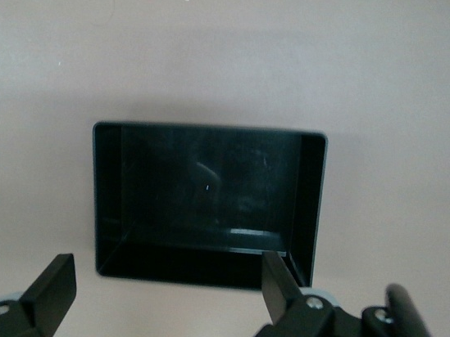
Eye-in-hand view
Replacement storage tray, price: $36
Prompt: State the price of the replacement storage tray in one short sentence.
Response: The replacement storage tray costs $36.

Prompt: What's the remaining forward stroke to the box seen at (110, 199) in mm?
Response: 360 mm

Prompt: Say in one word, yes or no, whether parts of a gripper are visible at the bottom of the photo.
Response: Yes

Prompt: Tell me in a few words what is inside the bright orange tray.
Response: The tray is black, and it's empty.

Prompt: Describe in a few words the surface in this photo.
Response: A plain, pale, smooth surface

